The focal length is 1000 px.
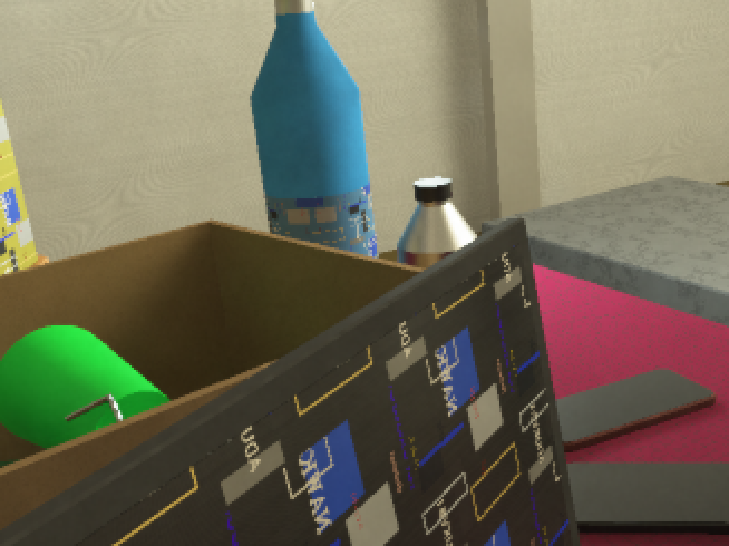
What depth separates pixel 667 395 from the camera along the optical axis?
732 mm

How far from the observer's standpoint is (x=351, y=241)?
2.749 feet

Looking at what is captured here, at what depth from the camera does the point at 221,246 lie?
27.68 inches

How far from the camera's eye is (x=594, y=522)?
1.905 ft

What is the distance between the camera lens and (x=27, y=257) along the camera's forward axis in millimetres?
740
